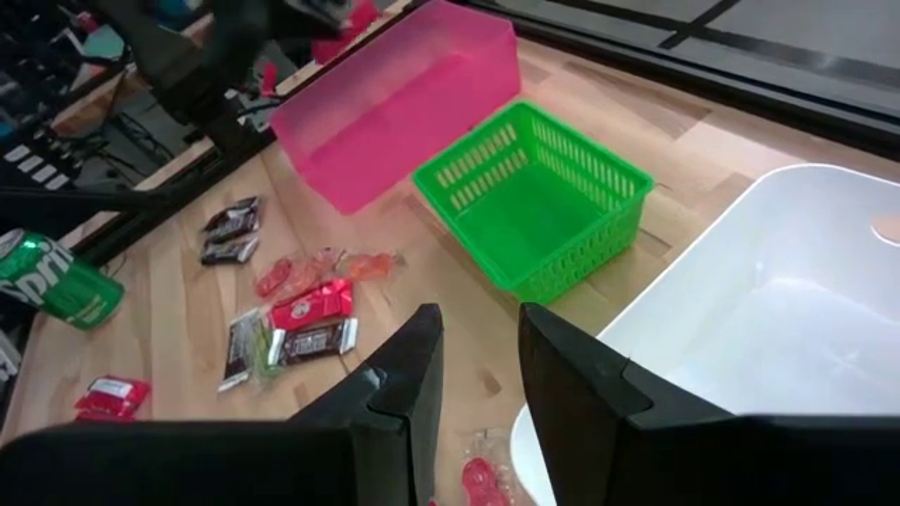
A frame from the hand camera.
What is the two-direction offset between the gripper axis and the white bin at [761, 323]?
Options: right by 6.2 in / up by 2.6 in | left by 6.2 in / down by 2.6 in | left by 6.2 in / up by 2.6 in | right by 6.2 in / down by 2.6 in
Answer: right by 6.2 in / down by 2.6 in
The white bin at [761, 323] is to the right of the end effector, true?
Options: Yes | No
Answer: Yes
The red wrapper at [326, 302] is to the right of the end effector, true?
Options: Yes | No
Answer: No
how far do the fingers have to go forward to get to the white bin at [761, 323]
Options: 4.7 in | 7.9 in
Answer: 4.7 in
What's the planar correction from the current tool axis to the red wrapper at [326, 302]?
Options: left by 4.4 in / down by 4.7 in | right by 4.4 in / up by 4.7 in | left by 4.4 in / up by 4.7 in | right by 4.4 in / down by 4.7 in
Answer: left by 4.4 in / down by 4.7 in
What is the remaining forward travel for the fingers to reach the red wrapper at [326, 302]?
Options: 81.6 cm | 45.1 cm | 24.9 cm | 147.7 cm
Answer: 24.9 cm
